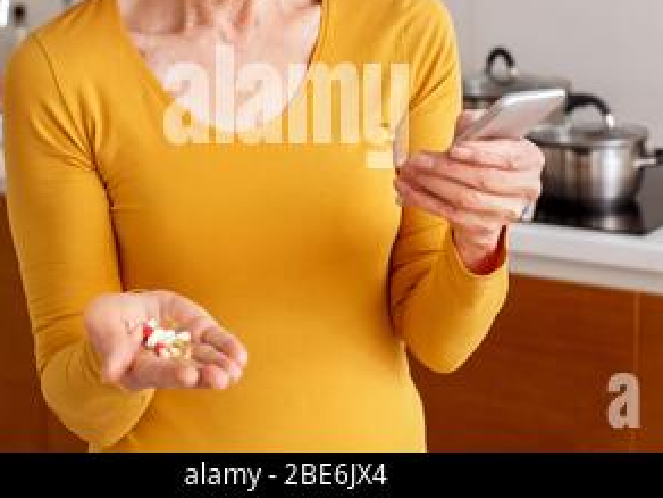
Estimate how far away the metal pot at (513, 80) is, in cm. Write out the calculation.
Edges: (463, 105), (571, 82)
Physical size ≈ 16.5 cm
Size in pixels = sqrt((571 - 463)^2 + (105 - 82)^2) = 110 px
Focal length ≈ 1440 px
Distance = focal length * physical size / size in pixels = 1440 * 16.5 / 110 = 216.0 cm
